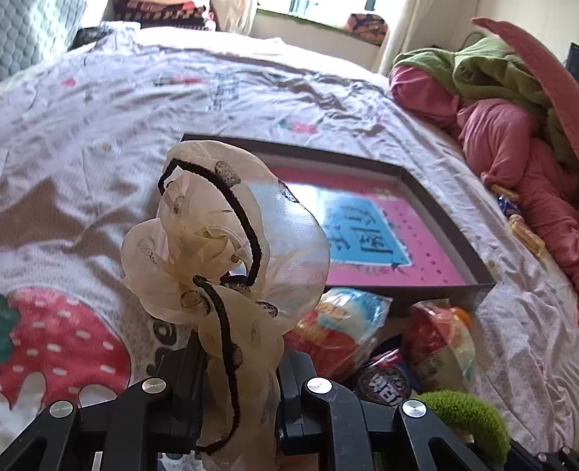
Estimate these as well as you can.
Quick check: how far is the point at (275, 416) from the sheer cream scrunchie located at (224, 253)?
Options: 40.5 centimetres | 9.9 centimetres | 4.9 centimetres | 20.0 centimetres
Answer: 4.9 centimetres
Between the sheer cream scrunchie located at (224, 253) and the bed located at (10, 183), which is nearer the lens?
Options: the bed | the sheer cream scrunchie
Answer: the sheer cream scrunchie
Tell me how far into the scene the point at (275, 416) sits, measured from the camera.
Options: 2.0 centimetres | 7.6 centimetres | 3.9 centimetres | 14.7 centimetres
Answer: 7.6 centimetres
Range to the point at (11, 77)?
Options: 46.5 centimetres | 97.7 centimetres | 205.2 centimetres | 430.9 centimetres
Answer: 46.5 centimetres
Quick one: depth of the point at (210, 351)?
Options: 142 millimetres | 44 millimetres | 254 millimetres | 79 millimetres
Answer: 79 millimetres
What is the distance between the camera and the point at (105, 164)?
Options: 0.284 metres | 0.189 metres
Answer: 0.284 metres
